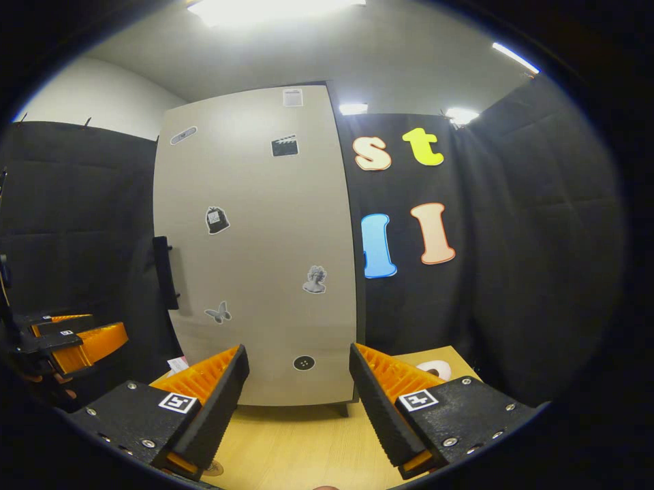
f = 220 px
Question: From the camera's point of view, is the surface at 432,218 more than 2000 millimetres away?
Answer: no

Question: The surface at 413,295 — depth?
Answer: 931 millimetres

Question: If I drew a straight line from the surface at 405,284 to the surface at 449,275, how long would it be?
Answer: 234 millimetres

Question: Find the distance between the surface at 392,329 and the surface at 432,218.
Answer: 625 millimetres

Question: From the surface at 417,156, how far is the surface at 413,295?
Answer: 853 millimetres

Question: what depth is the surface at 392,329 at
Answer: 911 millimetres

